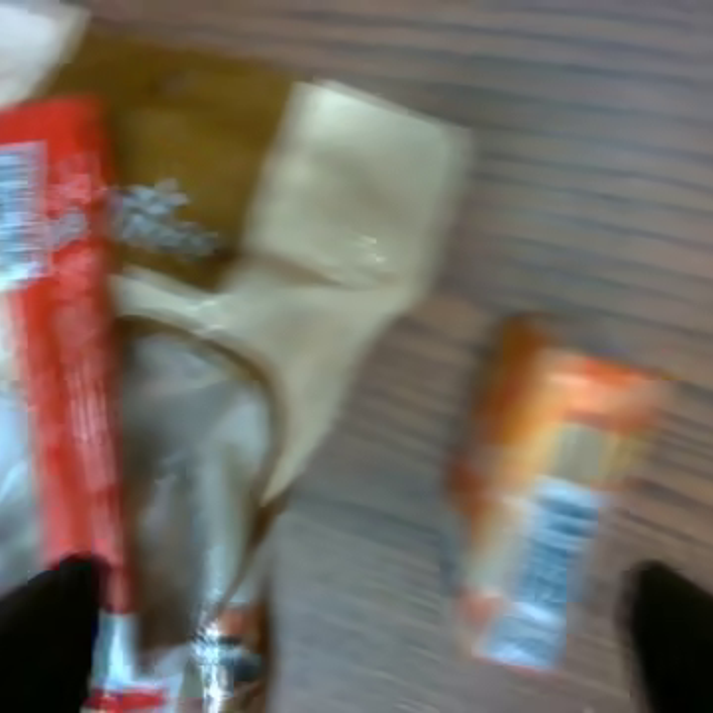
### At which pixel can you see the crinkled beige foil pouch, and how far away, in centimeters? If it isn't there, say "missing".
(335, 199), 16.6 cm

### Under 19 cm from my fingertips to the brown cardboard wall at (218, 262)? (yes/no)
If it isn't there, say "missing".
missing

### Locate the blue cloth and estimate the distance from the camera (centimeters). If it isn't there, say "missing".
missing

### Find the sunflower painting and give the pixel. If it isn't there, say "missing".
missing

